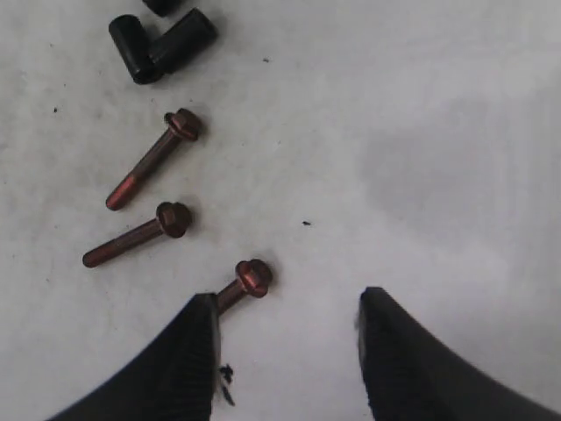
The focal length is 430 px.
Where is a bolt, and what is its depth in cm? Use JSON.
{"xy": [184, 124], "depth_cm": 21.4}
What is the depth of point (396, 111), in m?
0.191
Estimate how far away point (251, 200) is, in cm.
21.4
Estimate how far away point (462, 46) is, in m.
0.182
